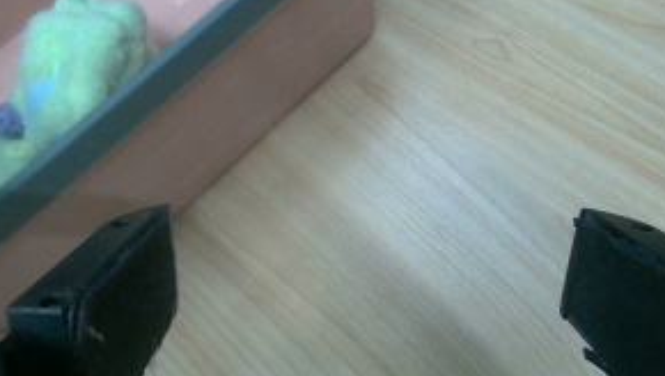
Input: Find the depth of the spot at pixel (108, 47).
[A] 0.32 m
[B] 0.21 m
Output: B
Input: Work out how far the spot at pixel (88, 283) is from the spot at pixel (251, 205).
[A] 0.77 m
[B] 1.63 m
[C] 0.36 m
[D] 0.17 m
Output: D
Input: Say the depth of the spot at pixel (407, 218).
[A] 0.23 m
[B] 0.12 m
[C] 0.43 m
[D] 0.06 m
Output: A
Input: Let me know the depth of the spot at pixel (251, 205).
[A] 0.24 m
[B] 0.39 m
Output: A
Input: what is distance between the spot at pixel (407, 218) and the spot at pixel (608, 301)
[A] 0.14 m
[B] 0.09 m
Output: A
